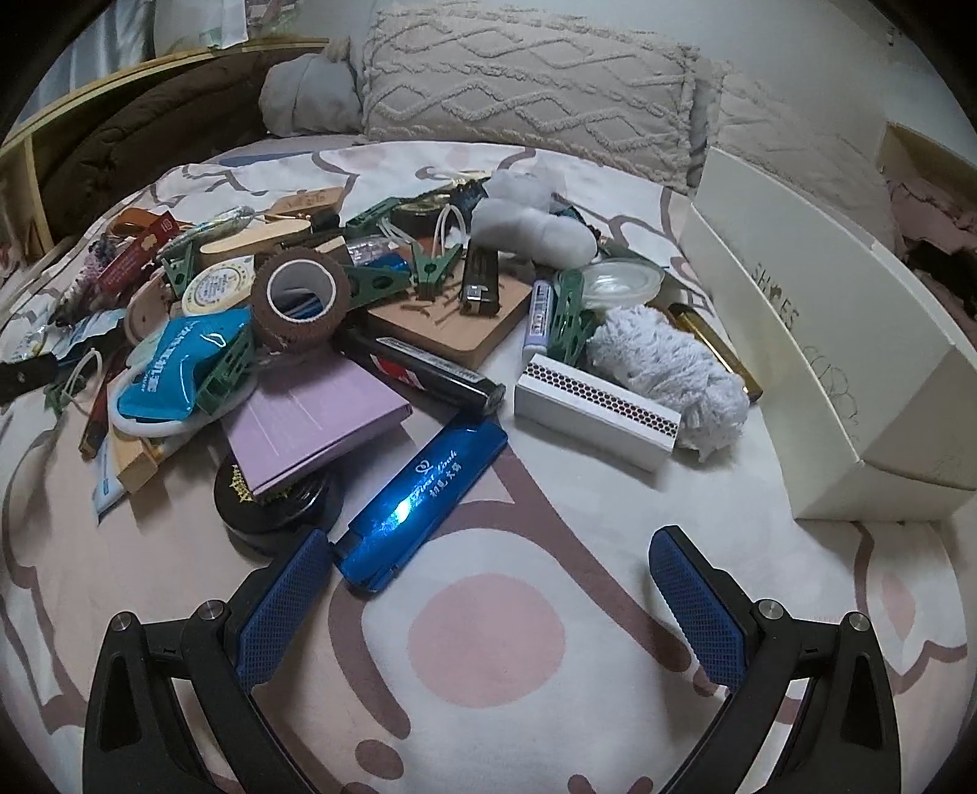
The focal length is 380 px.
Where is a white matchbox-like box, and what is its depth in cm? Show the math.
Position in the image: (595, 412)
Endpoints: (518, 381), (674, 446)
Apparent size = sqrt((674 - 518)**2 + (446 - 381)**2) = 169 px
Actual size ~ 6.3 cm
Distance = focal length * actual size / apparent size = 380 * 6.3 / 169 = 14.2 cm
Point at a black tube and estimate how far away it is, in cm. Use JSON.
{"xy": [421, 372], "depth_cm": 14.4}
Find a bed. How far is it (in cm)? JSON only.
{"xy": [489, 635], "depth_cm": 9.9}
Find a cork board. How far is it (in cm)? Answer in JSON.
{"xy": [455, 314], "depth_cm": 17.8}
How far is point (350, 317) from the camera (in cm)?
16.8
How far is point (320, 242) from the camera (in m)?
0.201
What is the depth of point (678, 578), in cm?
8.9
